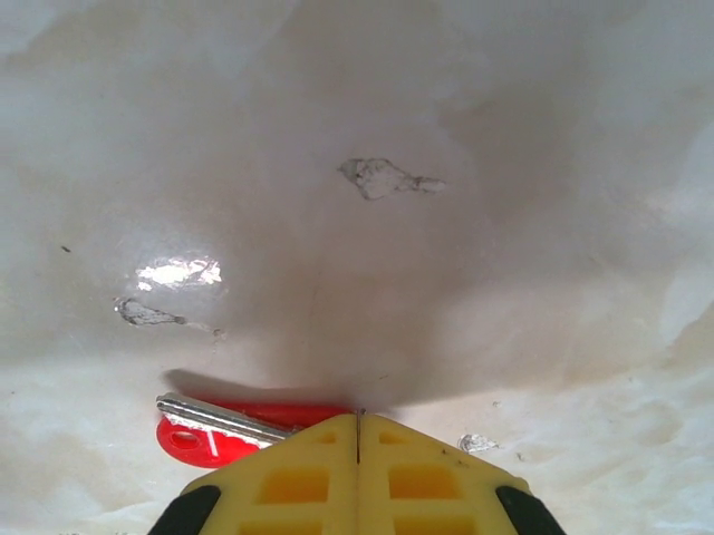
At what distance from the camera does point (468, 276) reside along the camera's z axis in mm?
82

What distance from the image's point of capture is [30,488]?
110 mm

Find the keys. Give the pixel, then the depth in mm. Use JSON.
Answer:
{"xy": [218, 429], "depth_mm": 96}

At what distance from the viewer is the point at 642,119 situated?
6.9 cm

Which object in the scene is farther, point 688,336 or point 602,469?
point 602,469

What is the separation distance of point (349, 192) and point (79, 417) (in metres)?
0.080

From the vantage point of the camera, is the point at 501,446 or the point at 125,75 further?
the point at 501,446

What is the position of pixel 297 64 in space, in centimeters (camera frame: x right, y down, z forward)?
(-0.9, -3.0, 6.3)

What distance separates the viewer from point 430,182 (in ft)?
0.238

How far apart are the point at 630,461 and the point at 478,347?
0.206ft

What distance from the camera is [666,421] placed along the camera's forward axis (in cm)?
10.7

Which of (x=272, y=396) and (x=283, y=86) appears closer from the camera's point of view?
(x=283, y=86)

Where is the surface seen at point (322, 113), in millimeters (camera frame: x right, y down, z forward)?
(-5, -24, 66)

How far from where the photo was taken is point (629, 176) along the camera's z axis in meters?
0.074

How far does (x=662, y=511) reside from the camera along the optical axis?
127 millimetres

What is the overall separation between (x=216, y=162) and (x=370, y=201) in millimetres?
26

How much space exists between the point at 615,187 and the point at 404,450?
0.057 m

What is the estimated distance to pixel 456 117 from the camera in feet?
0.221
